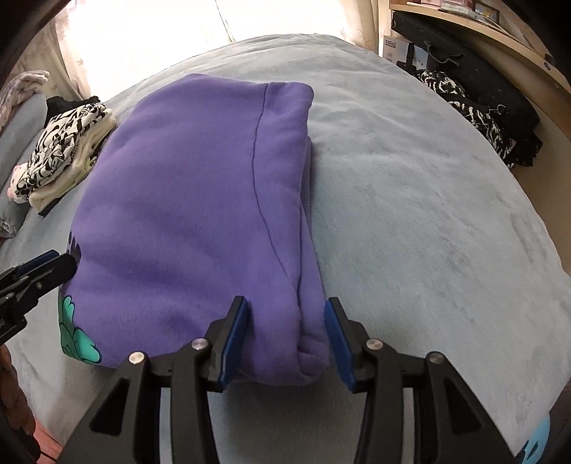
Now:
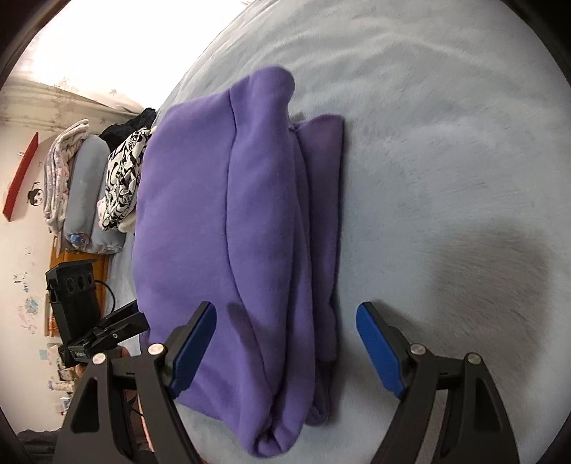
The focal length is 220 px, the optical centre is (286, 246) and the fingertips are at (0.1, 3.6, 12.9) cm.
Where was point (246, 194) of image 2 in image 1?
[277, 145]
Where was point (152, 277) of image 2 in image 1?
[133, 189]
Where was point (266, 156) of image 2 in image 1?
[297, 129]
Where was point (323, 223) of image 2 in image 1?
[303, 192]
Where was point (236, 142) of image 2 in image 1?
[263, 117]
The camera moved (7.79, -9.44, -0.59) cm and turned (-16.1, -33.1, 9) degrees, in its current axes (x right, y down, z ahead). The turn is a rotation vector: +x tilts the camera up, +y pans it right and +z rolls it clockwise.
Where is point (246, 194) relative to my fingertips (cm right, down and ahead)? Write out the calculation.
Match in image 1: (277, 145)
Lens distortion: small
Corrected for the turn = (277, 145) rotated by (16.1, 33.1, -9) degrees = (401, 22)
Shift in y = 22 - 194 = -172 px
Pixels from centre = 22 - 246 = -224 px
Depth = (focal length * move down - pixels from centre * move ahead) / shift = (220 * (-9.44) - (-224) * (-0.59)) / (-172) = (-2076.8 - 132.16) / (-172) = -2208.96 / (-172) = 12.8 cm
Right of the camera = (x - centre x) * depth / focal length = (246 - 286) * 12.8 / 220 = -2.3 cm
Down from the camera = (y - centre y) * depth / focal length = (194 - 246) * 12.8 / 220 = -3.0 cm
From the fingertips = (right, down, depth) - fingertips = (-2.3, -3.0, 12.8) - (0.1, 3.6, 12.9) = (-2.4, -6.6, -0.1) cm
Between the fingers? no
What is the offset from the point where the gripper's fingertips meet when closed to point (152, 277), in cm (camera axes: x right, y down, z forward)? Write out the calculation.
Match in image 1: (133, 189)
Lens distortion: significant, but it mostly cancels in the depth
Corrected for the turn = (133, 189) rotated by (16.1, 33.1, -9) degrees = (263, 148)
Shift in y = 148 - 277 = -129 px
Pixels from centre = 148 - 246 = -98 px
Depth = (focal length * move down - pixels from centre * move ahead) / shift = (220 * (-9.44) - (-98) * (-0.59)) / (-129) = (-2076.8 - 57.82) / (-129) = -2134.62 / (-129) = 16.5 cm
Right of the camera: about -11.8 cm
Down from the camera: about 2.8 cm
From the fingertips = (right, down, depth) - fingertips = (-11.8, 2.8, 16.5) - (0.1, 3.6, 12.9) = (-11.9, -0.8, 3.6) cm
Between the fingers? no
